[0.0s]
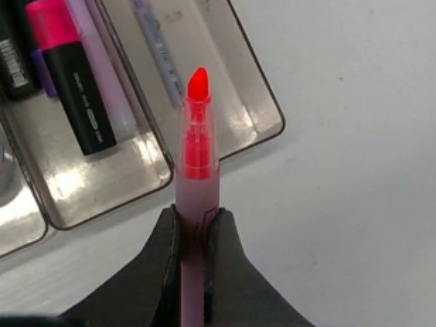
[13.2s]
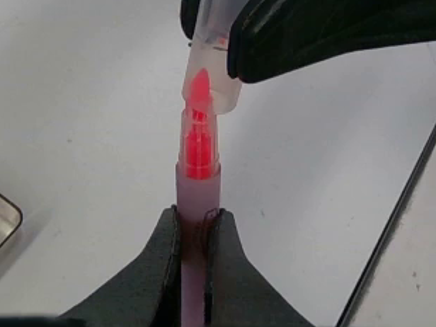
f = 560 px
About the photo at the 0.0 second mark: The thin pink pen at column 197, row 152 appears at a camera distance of 0.128 m.
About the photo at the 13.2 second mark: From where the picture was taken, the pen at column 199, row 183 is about 0.130 m away.
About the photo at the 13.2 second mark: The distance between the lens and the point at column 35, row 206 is 0.434 m.
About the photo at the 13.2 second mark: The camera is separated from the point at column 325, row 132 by 0.549 m.
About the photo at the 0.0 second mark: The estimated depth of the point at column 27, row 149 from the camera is 0.378 m.
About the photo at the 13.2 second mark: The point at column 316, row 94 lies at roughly 0.559 m from the camera.
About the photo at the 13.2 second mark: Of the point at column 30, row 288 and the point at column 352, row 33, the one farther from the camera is the point at column 30, row 288.
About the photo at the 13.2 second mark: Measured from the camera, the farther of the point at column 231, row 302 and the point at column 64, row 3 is the point at column 64, row 3.
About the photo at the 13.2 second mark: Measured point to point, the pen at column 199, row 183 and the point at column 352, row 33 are 0.048 m apart.
